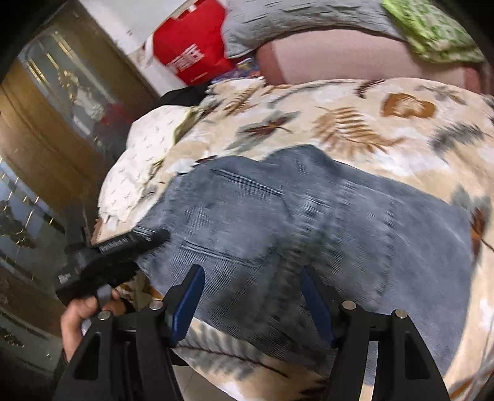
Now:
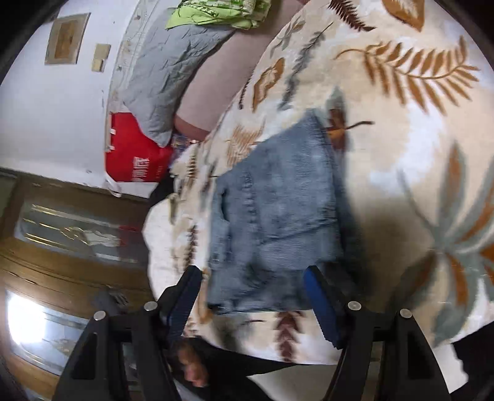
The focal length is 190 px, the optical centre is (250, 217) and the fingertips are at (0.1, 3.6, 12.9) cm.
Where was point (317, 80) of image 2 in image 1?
[474, 170]
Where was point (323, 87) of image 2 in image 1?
[477, 182]
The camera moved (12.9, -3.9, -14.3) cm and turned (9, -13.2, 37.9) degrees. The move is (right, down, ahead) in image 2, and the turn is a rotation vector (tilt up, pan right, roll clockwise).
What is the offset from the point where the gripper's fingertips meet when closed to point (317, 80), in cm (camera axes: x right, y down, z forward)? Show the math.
Same point in image 1: (474, 170)
Lens distortion: too large to triangulate
Depth ≈ 21.1 cm
Right of the camera ≈ 9.9 cm
Down from the camera ≈ -19.9 cm
Offset = (right, down, depth) - fingertips = (9.9, -19.9, 21.1) - (0.1, 3.6, 12.9) = (9.8, -23.5, 8.2) cm
Between the fingers? no
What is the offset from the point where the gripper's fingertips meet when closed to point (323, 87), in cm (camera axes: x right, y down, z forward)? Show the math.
Same point in image 1: (477, 182)
Lens distortion: too large to triangulate
Depth ≈ 20.3 cm
Right of the camera ≈ 10.1 cm
Down from the camera ≈ -18.0 cm
Offset = (right, down, depth) - fingertips = (10.1, -18.0, 20.3) - (0.1, 3.6, 12.9) = (10.0, -21.6, 7.4) cm
Between the fingers? no
